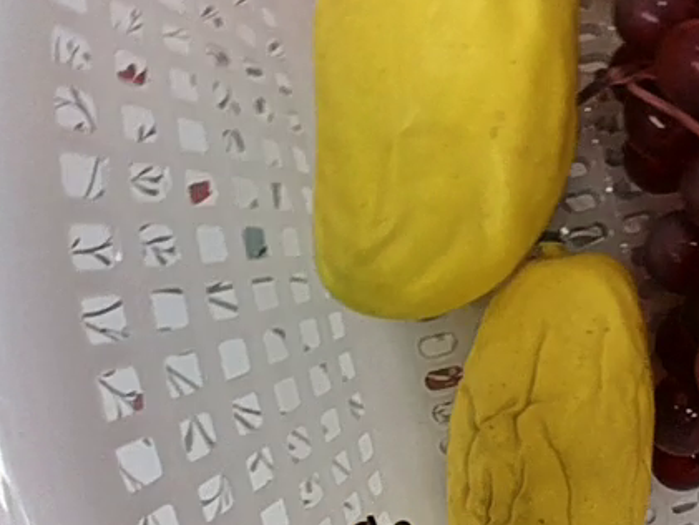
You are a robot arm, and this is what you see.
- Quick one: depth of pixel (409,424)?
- 15.7 centimetres.
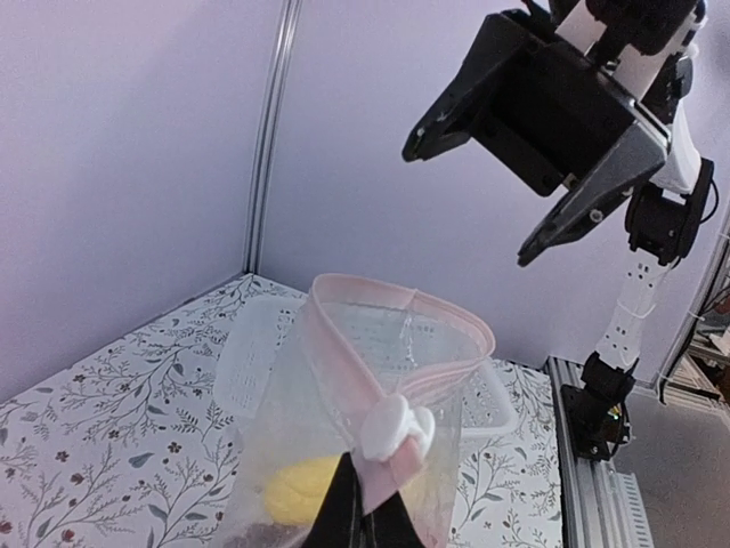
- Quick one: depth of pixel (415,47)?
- 68.1 centimetres.
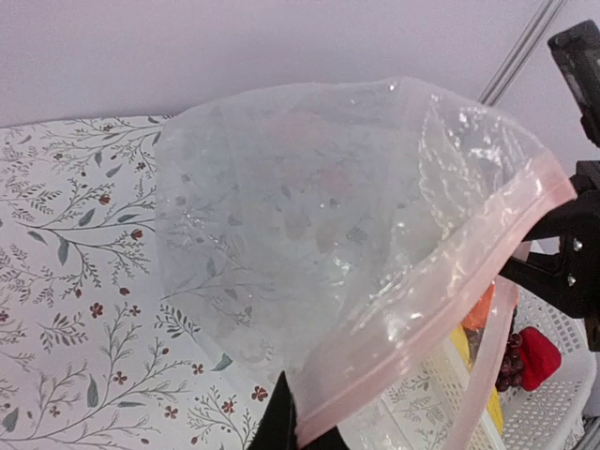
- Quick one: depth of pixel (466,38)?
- 48.1 centimetres.
